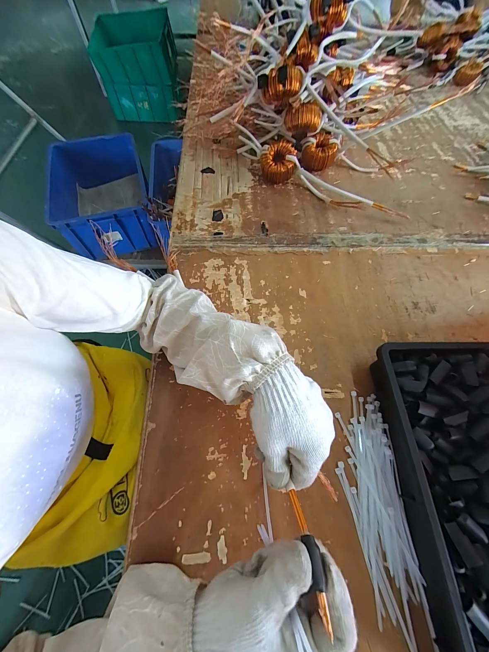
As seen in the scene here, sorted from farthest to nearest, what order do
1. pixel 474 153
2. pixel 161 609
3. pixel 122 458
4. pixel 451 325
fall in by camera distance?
pixel 474 153 > pixel 451 325 > pixel 122 458 > pixel 161 609

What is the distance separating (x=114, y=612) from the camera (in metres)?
0.207

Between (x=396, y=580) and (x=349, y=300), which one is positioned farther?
(x=349, y=300)

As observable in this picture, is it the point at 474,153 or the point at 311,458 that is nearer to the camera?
the point at 311,458

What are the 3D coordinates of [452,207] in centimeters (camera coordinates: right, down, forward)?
(48.0, -27.4, 53.9)

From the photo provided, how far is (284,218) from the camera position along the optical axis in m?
0.503

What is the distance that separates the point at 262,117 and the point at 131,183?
3.511ft

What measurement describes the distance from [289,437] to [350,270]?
0.365 meters

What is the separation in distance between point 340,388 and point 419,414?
99 millimetres

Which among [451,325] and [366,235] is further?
[366,235]

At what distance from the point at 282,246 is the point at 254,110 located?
34.1 cm

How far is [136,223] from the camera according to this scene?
3.498 feet

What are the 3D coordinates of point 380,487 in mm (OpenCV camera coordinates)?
(173, 205, 297)

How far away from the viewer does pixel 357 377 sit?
0.365m

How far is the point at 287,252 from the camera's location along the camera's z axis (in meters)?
0.470

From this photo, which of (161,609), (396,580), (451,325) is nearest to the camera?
(161,609)

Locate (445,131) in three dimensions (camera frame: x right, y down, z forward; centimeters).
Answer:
(59.2, -57.5, 69.0)

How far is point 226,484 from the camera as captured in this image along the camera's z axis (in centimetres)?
30.4

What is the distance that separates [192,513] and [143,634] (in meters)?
0.098

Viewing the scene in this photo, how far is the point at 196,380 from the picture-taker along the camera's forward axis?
0.827 feet

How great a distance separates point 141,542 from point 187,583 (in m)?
0.086

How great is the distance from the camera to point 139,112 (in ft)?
6.674

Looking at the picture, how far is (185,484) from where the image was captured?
302 mm
